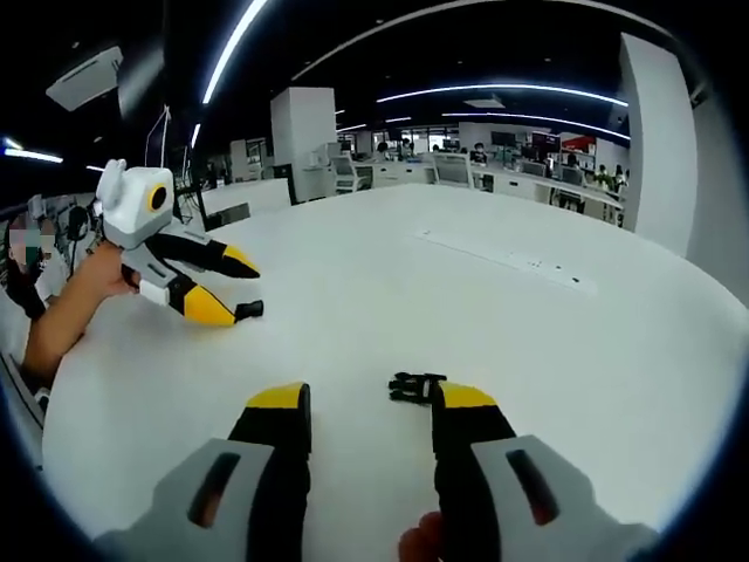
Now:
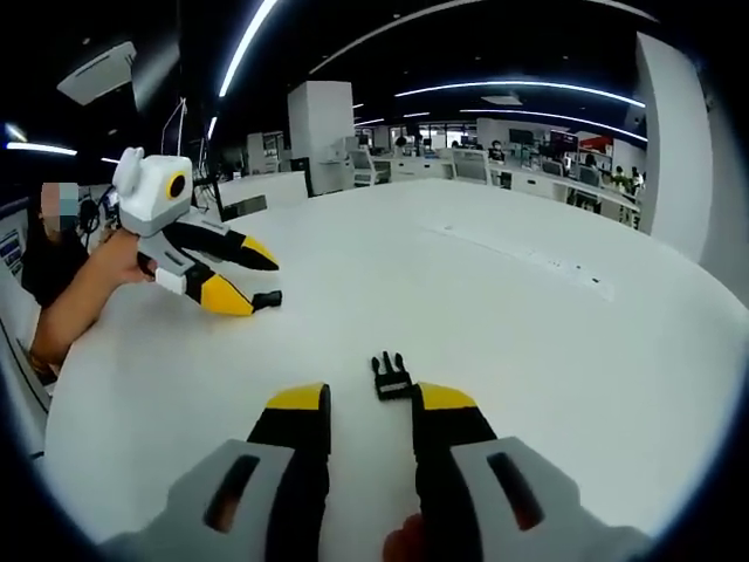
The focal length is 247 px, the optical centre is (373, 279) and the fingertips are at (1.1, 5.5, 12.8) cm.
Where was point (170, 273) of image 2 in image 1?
[153, 285]
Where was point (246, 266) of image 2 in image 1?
[228, 275]
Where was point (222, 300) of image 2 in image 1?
[205, 311]
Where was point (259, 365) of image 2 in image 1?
[243, 373]
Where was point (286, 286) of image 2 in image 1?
[267, 294]
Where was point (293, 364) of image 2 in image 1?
[276, 370]
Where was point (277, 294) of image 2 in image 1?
[259, 304]
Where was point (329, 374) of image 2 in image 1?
[311, 377]
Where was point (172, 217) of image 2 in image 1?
[154, 229]
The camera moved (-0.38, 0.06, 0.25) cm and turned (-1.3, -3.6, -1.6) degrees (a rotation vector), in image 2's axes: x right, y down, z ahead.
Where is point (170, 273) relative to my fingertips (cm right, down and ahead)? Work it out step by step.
Match in image 1: (153, 285)
Lens distortion: too large to triangulate
Depth ≈ 15.6 cm
Right of the camera ≈ -17.2 cm
Down from the camera ≈ -0.5 cm
Offset = (right, down, depth) - fingertips = (-17.2, -0.5, 15.6) - (1.1, 5.5, 12.8) = (-18.3, -6.0, 2.8) cm
If I closed now, would that point be between the fingertips? no
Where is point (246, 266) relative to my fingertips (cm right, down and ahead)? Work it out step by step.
Match in image 1: (228, 275)
Lens distortion: too large to triangulate
Depth ≈ 24.8 cm
Right of the camera ≈ -14.1 cm
Down from the camera ≈ -1.5 cm
Offset = (right, down, depth) - fingertips = (-14.1, -1.5, 24.8) - (1.1, 5.5, 12.8) = (-15.2, -7.0, 12.0) cm
If I closed now, would that point be between the fingertips? no
